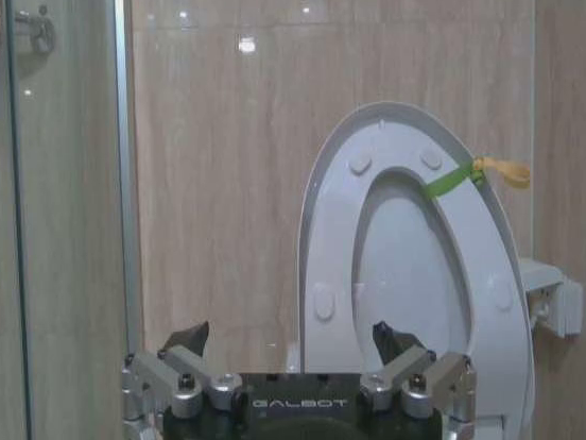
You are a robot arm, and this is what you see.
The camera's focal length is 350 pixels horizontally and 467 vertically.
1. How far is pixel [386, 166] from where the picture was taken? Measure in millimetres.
The camera is separated from pixel [386, 166] by 667 mm.
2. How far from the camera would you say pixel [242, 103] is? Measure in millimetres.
The distance from the camera to pixel [242, 103] is 939 mm.
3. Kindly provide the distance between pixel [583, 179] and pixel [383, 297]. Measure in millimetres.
The real-world distance between pixel [583, 179] and pixel [383, 297] is approximately 564 mm.
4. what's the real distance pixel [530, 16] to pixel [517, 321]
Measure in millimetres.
Going straight from pixel [530, 16] to pixel [517, 321] covers 713 mm.
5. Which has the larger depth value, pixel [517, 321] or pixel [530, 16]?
Of pixel [517, 321] and pixel [530, 16], the one with the larger depth is pixel [530, 16].
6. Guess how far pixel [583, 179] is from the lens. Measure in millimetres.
Seen from the camera, pixel [583, 179] lies at a depth of 837 mm.
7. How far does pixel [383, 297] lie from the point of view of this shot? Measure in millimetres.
The depth of pixel [383, 297] is 668 mm.
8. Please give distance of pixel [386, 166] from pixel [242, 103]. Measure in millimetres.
The estimated distance from pixel [242, 103] to pixel [386, 166] is 447 mm.
